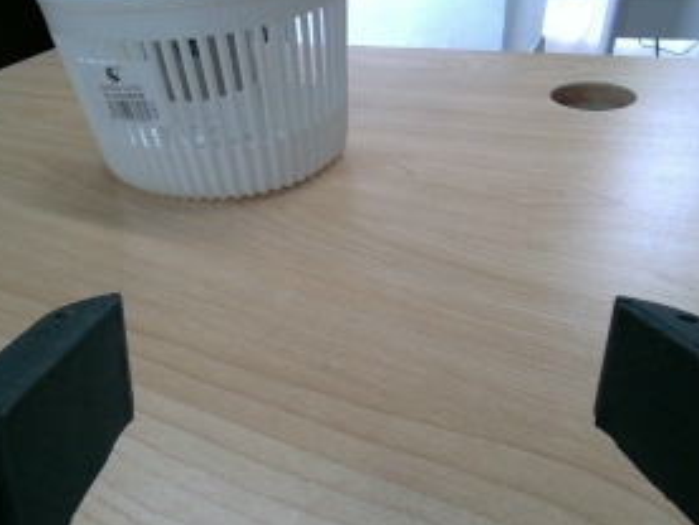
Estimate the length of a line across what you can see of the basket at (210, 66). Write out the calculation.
Physical size ≈ 13.4 cm
Edges: (79, 93), (346, 93)
Apparent size = 346 − 79 = 267 px
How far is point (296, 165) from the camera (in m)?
0.282
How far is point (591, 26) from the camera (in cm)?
224.3
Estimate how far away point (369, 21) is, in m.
1.761
